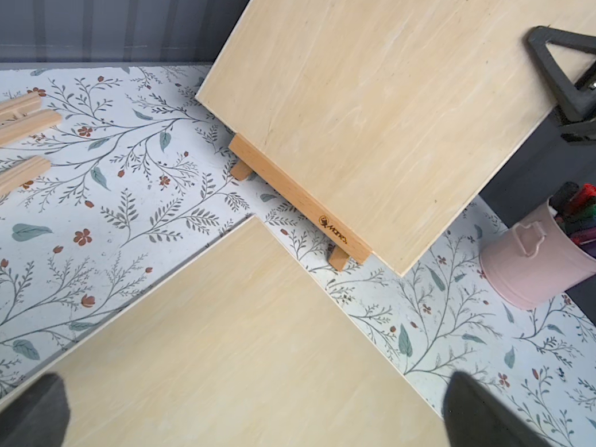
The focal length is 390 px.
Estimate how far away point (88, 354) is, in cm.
30.5
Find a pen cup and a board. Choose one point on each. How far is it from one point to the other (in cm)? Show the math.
Pen cup: at (534, 262), depth ≈ 46.8 cm
Board: at (243, 408), depth ≈ 31.9 cm
Difference across the image ≈ 35.8 cm
Depth difference = 46.8 - 31.9 = 14.9 cm
Straight-line distance = √(difference across the image² + depth difference²) = √(35.8² + 14.9²) = 38.8 cm
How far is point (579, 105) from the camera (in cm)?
30.4
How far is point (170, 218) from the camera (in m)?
0.413
